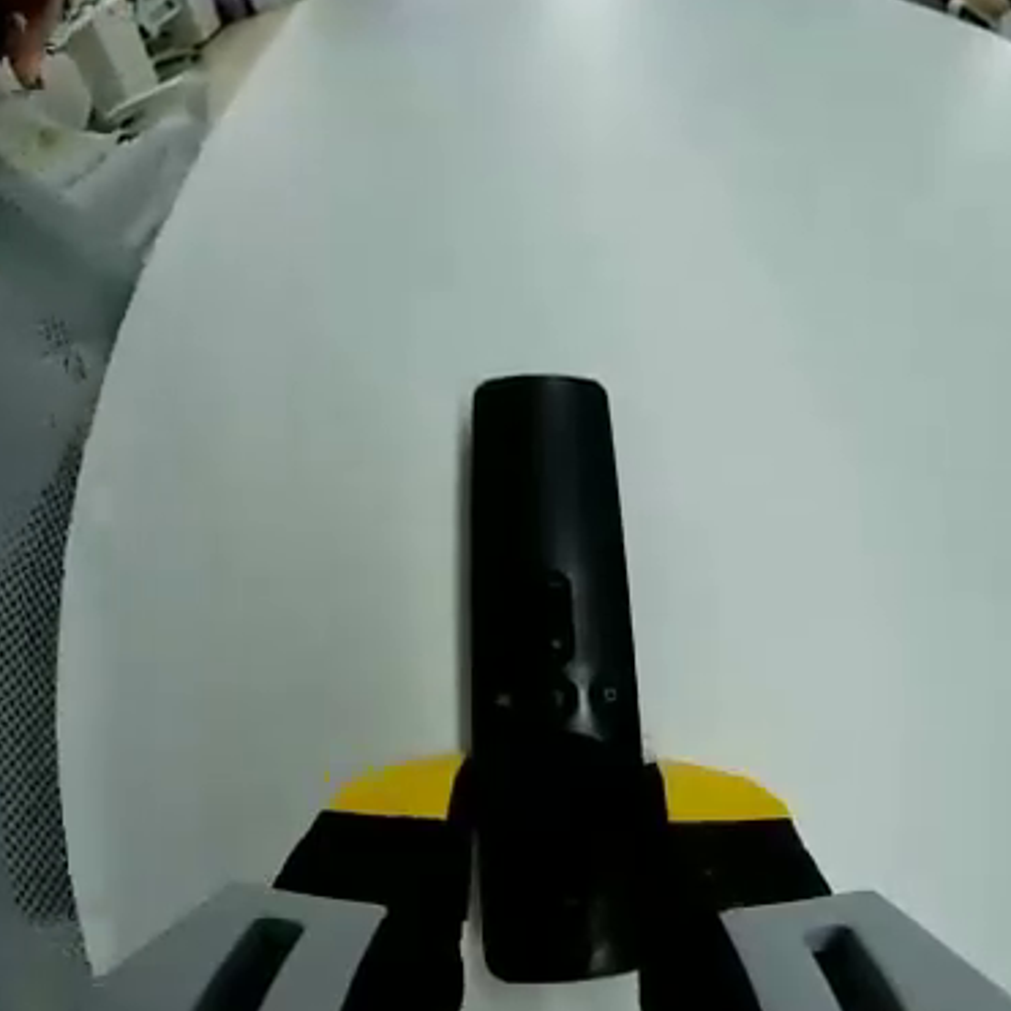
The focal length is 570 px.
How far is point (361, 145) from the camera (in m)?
0.243
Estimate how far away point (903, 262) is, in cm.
19.8
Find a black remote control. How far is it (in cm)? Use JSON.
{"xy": [557, 753], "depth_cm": 10.7}
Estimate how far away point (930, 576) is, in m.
0.142
